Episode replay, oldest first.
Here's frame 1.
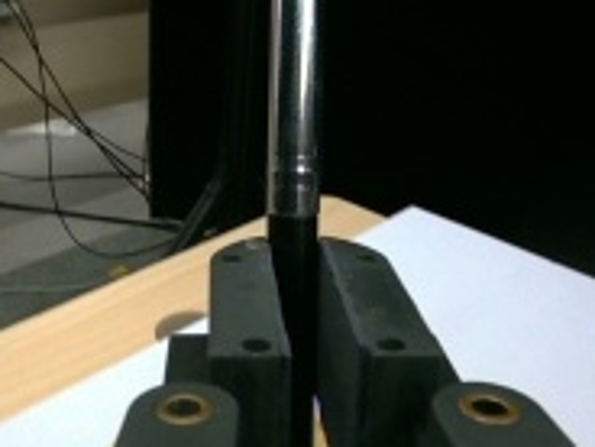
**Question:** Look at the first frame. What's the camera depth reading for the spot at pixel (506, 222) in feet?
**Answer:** 3.4 ft.

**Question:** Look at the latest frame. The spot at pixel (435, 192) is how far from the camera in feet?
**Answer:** 3.6 ft.

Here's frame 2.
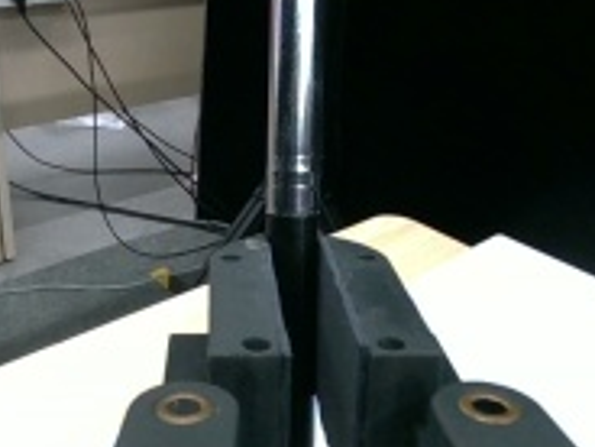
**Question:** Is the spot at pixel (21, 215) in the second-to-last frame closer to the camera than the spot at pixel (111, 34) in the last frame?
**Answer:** No.

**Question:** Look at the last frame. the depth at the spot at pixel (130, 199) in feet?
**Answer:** 6.6 ft.

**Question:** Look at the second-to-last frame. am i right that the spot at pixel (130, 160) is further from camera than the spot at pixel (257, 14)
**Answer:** Yes.

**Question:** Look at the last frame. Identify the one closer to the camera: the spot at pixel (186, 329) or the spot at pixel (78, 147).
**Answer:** The spot at pixel (186, 329).

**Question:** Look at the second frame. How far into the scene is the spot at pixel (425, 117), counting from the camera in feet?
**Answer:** 3.5 ft.

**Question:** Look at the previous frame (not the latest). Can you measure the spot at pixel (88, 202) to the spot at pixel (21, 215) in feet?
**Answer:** 0.7 ft.

